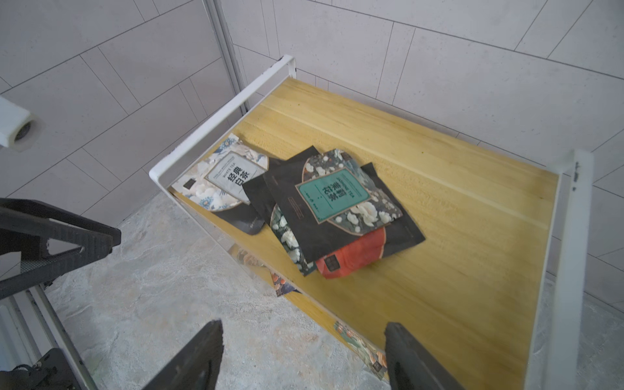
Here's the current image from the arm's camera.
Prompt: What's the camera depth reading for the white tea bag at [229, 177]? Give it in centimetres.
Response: around 20.0 centimeters

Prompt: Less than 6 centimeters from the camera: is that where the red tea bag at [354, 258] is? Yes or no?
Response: no

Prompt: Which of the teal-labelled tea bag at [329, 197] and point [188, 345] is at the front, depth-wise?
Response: point [188, 345]

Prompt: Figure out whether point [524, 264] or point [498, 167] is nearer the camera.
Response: point [524, 264]

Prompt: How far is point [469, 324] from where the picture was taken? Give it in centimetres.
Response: around 13.9 centimeters

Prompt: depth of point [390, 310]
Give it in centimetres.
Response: around 14.6 centimeters

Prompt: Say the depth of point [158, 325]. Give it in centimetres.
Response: around 47.1 centimeters

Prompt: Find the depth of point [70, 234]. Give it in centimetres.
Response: around 16.3 centimeters

